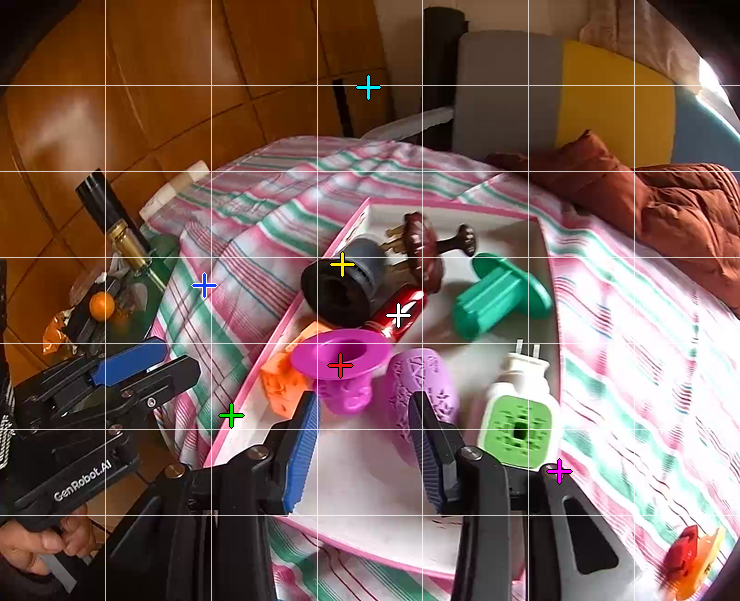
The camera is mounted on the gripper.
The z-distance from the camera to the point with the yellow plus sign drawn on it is 0.190 m.
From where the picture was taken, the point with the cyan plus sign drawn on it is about 0.986 m away.
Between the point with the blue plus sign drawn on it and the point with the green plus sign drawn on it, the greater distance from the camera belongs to the point with the blue plus sign drawn on it.
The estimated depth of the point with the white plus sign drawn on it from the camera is 0.196 m.
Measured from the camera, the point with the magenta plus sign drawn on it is 0.061 m away.
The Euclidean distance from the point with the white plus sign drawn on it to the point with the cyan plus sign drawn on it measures 1.343 m.
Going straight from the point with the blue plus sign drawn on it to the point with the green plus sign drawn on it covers 0.195 m.
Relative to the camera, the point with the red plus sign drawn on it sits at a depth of 0.148 m.
